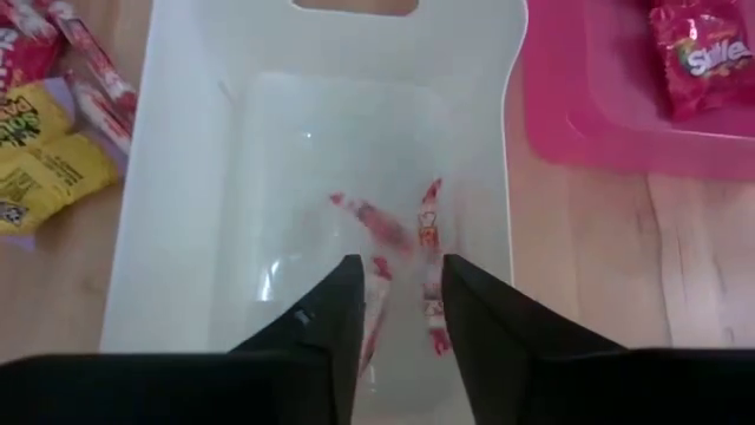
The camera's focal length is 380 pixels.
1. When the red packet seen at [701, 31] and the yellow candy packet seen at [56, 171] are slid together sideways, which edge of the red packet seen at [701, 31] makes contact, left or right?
Left
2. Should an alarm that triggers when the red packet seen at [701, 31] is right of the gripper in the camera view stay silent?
No
